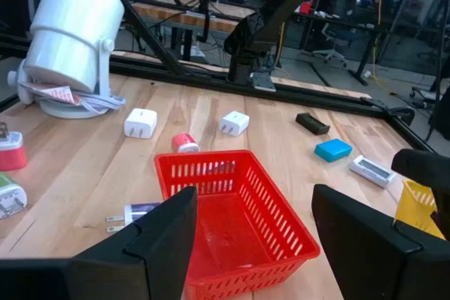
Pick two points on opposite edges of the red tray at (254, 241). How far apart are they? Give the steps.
Real size ≈ 14.8 cm
Opposite edges: (223, 151), (257, 289)
Size in the image = √((257 − 223)² + (289 − 151)²) = 142 px
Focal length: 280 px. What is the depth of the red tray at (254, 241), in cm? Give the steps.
Depth = focal length × real size / size in the image = 280 × 14.8 / 142 = 29.2 cm
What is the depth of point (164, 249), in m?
0.071
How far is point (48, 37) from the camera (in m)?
0.377
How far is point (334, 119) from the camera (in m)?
0.627
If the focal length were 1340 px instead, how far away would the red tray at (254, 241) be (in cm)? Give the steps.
Depth = focal length × real size / size in the image = 1340 × 14.8 / 142 = 139.7 cm
